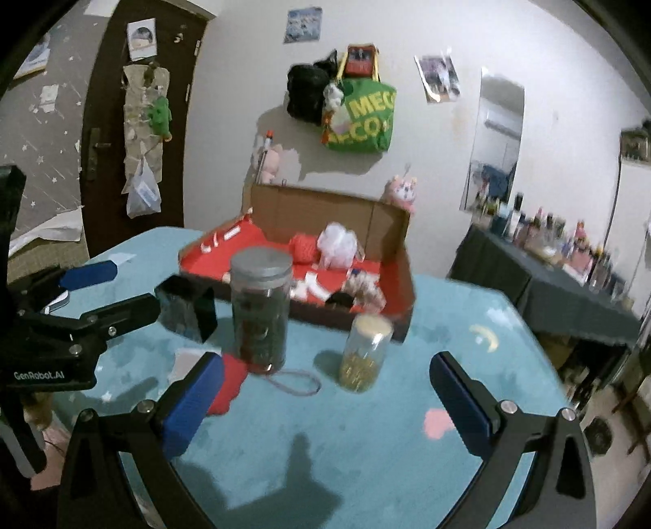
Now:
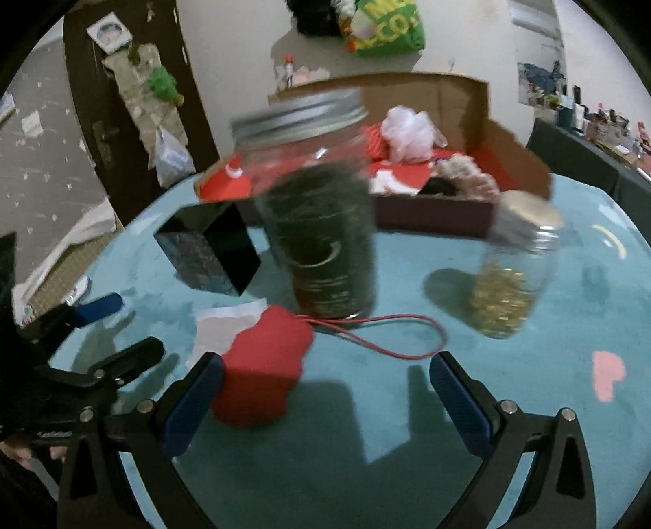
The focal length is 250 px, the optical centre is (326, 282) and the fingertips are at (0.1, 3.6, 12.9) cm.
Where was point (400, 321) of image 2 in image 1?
[296, 374]
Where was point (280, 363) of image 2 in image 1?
[227, 386]
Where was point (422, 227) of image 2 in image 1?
[322, 323]
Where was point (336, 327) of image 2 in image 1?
[260, 372]
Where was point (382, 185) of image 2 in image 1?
[306, 287]
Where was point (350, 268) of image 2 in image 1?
[272, 342]
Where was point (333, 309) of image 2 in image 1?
[259, 361]
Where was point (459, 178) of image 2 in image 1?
[359, 292]
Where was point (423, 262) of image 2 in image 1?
[318, 344]
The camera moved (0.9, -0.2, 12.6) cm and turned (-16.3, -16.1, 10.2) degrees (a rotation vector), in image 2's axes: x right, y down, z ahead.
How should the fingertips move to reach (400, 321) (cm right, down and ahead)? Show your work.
In image 1: (296, 374)
Lens distortion: too large to triangulate
Depth ≈ 15.0 cm
Right of the camera ≈ 4.7 cm
Down from the camera ≈ 2.4 cm
From the fingertips = (right, down, depth) - fingertips = (4.7, 2.4, 15.0) - (0.1, 3.6, 12.9) = (4.6, -1.2, 2.1) cm
Would closing now pinch that exact spot? no
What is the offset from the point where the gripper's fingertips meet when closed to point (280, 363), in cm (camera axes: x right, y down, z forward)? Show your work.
In image 1: (227, 386)
Lens distortion: too large to triangulate
Depth ≈ 12.3 cm
Right of the camera ≈ -2.3 cm
Down from the camera ≈ 4.2 cm
From the fingertips = (right, down, depth) - fingertips = (-2.3, 4.2, 12.3) - (0.1, 3.6, 12.9) = (-2.4, 0.6, -0.6) cm
Would closing now pinch that exact spot? maybe
